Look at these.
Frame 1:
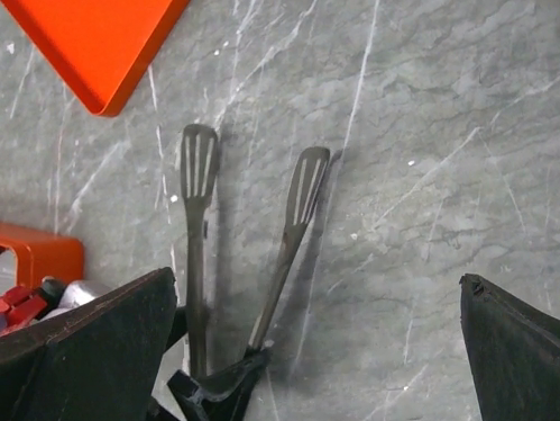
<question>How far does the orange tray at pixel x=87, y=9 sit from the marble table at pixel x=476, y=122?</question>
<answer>It comes to 36.1 centimeters.</answer>
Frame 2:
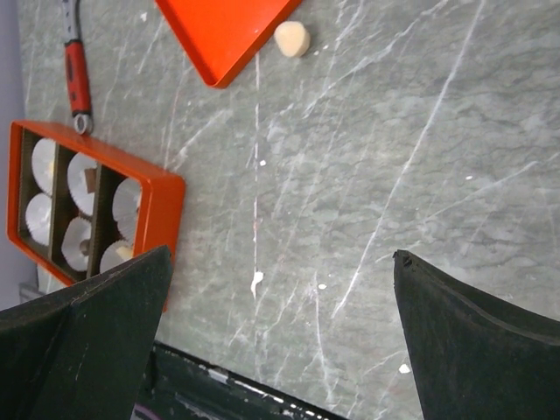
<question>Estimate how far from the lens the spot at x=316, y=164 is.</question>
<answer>It's about 37.2 centimeters away.</answer>
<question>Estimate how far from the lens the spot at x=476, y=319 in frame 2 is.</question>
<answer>It's about 7.9 centimeters away.</answer>
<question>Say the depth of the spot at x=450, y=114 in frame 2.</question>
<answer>About 29.9 centimeters from the camera.</answer>
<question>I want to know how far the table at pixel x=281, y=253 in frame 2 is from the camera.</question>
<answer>It's about 40.6 centimeters away.</answer>
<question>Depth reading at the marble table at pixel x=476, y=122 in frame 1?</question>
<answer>Its depth is about 28.9 centimeters.</answer>
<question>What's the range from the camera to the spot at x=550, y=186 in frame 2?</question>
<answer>The depth is 26.7 centimeters.</answer>
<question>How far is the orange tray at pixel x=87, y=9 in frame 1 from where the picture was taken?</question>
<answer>The depth is 46.1 centimeters.</answer>
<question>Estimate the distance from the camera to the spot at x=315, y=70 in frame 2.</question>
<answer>It's roughly 36.1 centimeters from the lens.</answer>
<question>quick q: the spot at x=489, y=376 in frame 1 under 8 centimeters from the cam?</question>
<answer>Nope</answer>
